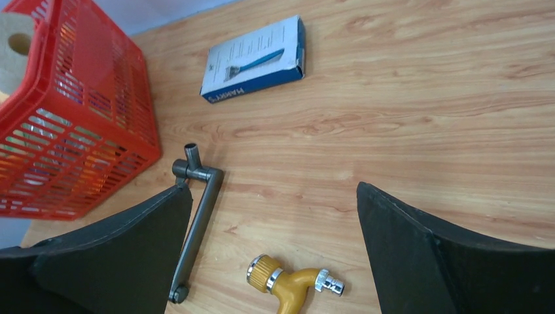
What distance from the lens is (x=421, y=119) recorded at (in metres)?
0.337

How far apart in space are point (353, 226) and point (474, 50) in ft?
0.855

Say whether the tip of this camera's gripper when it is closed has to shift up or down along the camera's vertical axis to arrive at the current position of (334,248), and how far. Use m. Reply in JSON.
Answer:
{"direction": "down", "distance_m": 0.090}

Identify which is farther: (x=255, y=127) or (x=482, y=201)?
(x=255, y=127)

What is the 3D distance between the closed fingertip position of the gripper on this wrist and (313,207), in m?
0.221

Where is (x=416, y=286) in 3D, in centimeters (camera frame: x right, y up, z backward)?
(4.4, -4.0, -8.6)

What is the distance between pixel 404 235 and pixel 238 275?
1.040ft

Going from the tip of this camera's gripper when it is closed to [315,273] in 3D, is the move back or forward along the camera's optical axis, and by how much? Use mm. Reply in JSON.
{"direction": "forward", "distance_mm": 156}

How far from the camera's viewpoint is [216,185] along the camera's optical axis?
42.7 centimetres

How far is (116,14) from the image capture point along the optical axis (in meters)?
0.780

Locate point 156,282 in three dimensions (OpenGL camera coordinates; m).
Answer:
(-0.045, -0.048, -0.105)

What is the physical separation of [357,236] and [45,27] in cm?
51.7

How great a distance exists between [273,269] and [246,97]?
0.972 ft

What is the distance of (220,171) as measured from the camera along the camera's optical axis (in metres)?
0.434

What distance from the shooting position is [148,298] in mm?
100

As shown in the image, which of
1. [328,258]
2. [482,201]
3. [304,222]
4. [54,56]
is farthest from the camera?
[54,56]

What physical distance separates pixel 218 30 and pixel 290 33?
0.785 feet

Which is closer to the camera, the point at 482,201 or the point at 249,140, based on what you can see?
the point at 482,201

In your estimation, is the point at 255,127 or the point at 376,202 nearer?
the point at 376,202

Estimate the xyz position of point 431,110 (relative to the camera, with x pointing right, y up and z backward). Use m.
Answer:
(0.189, 0.055, -0.337)

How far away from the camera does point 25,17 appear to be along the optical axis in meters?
0.470

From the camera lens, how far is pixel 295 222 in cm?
36.1

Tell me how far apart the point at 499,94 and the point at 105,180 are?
60.9 cm

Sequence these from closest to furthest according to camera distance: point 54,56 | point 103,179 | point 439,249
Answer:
point 439,249 < point 54,56 < point 103,179

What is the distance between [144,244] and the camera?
0.097 metres

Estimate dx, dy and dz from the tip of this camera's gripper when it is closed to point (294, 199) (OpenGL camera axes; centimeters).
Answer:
(3.2, -4.1, -22.5)

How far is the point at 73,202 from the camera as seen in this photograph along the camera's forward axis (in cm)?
52.7
